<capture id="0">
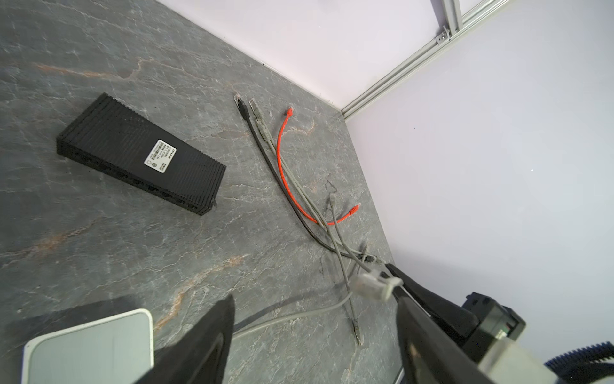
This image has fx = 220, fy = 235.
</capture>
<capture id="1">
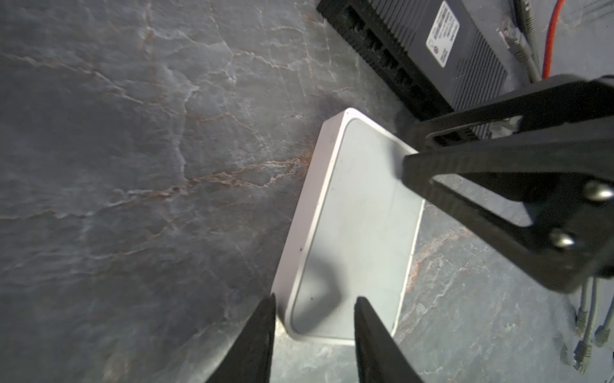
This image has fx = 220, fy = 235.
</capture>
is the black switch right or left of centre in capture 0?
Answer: left
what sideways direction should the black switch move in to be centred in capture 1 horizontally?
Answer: left
